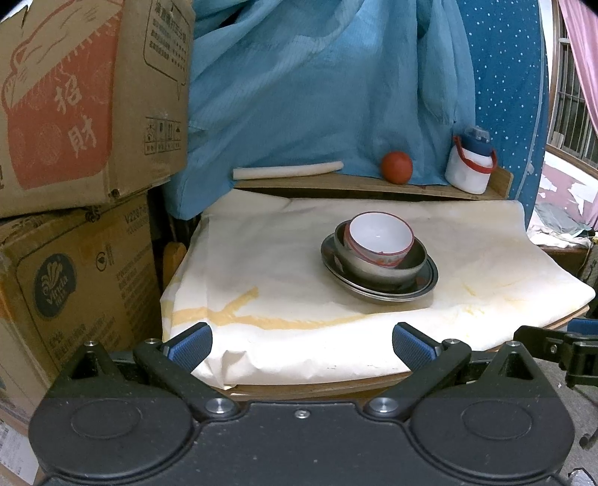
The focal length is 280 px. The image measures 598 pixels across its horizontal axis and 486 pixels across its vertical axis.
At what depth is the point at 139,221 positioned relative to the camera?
0.850 feet

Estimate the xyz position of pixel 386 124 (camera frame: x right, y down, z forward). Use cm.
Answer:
(17.8, -26.9, 52.6)

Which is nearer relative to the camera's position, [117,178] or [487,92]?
[117,178]

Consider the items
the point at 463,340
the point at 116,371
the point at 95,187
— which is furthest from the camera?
the point at 463,340

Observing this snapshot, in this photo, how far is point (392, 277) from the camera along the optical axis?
316 mm

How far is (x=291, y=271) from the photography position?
376mm

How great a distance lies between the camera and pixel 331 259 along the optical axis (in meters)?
0.354

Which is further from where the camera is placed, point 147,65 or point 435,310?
point 435,310

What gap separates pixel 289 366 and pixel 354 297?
0.468 feet

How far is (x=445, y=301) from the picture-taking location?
0.341m

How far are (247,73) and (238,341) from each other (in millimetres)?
304

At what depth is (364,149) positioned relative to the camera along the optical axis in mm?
574

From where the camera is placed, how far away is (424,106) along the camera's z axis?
1.660 ft

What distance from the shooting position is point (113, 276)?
206 mm

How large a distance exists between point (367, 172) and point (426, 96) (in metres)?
0.216

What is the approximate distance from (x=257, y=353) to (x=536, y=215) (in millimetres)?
2319

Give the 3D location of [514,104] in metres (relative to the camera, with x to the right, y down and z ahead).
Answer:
(0.601, -0.415, 0.524)

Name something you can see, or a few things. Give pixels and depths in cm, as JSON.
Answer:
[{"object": "cream-covered table", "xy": [280, 261], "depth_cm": 39.4}, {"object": "red ball", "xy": [397, 167], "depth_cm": 53.1}, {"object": "blue lid", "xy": [477, 145], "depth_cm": 51.2}, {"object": "white roll", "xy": [287, 171], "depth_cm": 51.0}, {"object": "steel bowl", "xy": [379, 270], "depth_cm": 31.4}]
